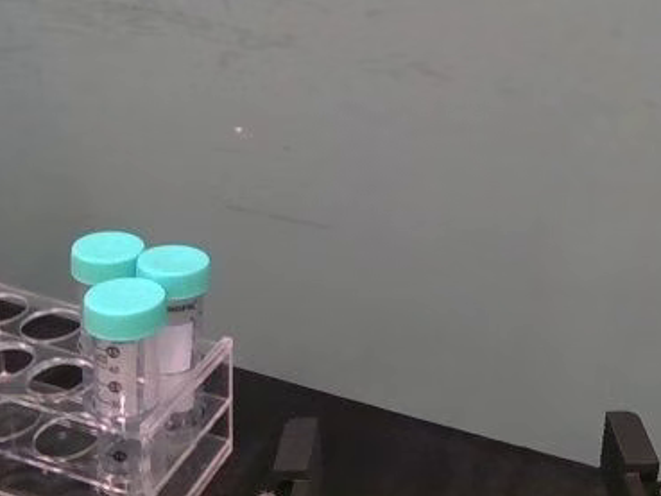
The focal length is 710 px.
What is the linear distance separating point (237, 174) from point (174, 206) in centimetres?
9.2

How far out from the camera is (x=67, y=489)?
1.236 ft

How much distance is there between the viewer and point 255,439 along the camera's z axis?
42.3 centimetres

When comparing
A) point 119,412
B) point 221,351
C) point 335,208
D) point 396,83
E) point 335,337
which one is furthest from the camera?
point 335,337

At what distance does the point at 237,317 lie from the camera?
83.4 cm

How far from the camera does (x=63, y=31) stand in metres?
0.755

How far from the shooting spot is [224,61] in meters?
0.702

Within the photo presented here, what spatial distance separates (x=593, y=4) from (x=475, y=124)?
5.83 inches

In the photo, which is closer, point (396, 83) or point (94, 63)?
point (396, 83)

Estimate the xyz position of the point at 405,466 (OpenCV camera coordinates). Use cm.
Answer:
(4.4, 12.3, 40.9)

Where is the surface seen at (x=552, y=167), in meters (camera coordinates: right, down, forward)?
(0.204, -0.074, 0.627)

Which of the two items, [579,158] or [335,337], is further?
[335,337]

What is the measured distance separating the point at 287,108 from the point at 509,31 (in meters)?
0.231

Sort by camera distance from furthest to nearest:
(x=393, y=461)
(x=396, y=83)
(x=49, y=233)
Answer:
1. (x=49, y=233)
2. (x=396, y=83)
3. (x=393, y=461)

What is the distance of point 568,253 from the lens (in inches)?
25.85

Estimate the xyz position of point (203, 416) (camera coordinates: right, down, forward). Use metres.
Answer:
(-0.065, 0.087, 0.386)

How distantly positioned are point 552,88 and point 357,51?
0.601 ft

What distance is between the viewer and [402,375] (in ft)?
2.575

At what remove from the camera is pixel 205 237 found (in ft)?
2.628

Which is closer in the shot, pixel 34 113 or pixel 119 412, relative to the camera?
pixel 119 412

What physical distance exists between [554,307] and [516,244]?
0.076 metres

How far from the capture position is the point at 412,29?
620 millimetres

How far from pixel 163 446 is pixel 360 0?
0.432 meters
